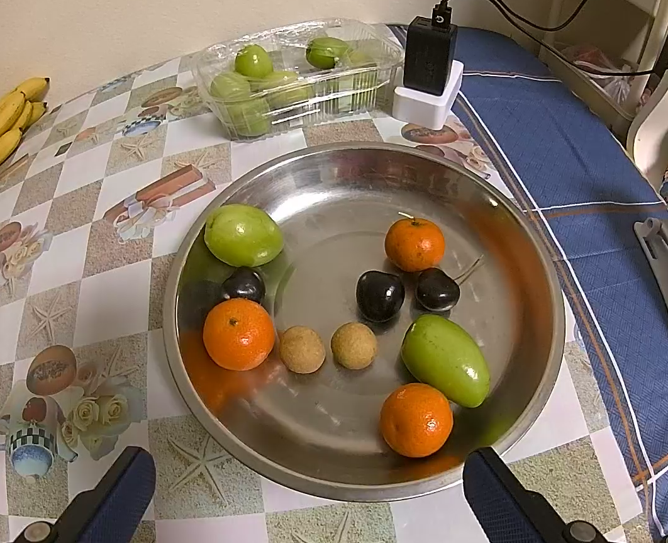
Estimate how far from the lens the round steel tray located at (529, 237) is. Seen from the camera, the round steel tray located at (529, 237) lies at a depth of 225 millimetres.
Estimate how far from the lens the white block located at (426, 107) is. Seen from the camera, the white block located at (426, 107) lies at a depth of 322 millimetres.
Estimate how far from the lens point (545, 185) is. Seen from the camera, point (545, 185) lies at a depth of 296 millimetres.
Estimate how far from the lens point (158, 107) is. Seen from the camera, point (158, 107) lies at a depth of 387 millimetres.
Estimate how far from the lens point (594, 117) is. Seen from the camera, point (594, 117) lies at a depth of 371 millimetres.
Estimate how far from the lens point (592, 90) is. Seen from the camera, point (592, 90) lies at a depth of 411 millimetres.
